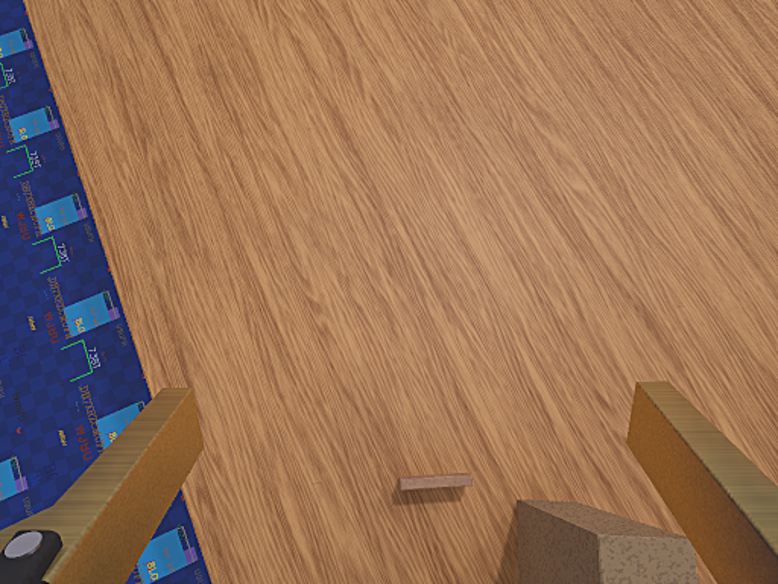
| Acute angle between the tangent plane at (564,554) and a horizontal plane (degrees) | 90 |
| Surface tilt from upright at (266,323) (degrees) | 90 |
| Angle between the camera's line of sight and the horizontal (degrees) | 73 |
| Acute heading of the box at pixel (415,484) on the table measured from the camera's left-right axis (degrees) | 3 |
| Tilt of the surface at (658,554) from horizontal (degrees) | 0 |
